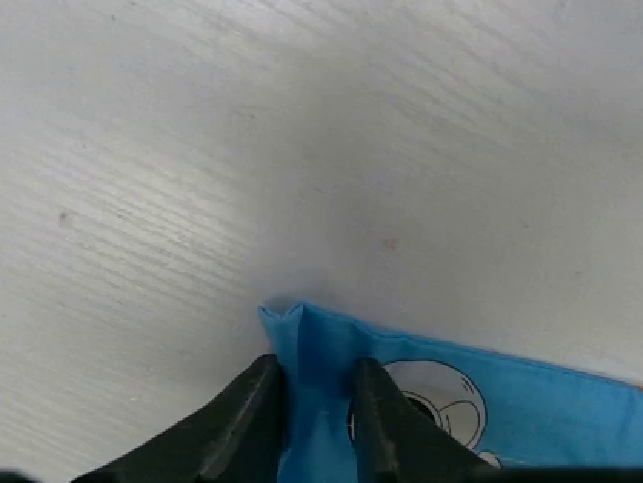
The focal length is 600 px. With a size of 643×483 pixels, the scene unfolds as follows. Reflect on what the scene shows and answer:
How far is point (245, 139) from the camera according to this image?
13.3 centimetres

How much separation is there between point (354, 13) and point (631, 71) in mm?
61

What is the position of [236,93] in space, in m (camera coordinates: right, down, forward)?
(-0.018, -0.031, 0.131)

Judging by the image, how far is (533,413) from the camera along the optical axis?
144mm

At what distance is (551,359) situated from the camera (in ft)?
0.474

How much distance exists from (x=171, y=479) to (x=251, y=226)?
0.239 ft

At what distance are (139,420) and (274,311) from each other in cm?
4.4

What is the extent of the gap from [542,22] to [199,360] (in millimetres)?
107

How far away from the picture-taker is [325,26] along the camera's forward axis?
0.422ft

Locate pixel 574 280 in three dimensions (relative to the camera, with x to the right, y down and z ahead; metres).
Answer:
(0.060, 0.009, 0.140)

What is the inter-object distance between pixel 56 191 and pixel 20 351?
0.041 metres

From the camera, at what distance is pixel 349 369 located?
141 millimetres

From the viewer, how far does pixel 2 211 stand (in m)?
0.136

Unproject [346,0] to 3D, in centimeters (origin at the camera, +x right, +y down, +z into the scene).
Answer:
(0.5, -4.9, 12.8)

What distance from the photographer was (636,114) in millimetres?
132

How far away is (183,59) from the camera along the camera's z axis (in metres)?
0.130

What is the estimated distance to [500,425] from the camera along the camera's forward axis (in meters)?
0.144

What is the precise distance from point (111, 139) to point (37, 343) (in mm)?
53
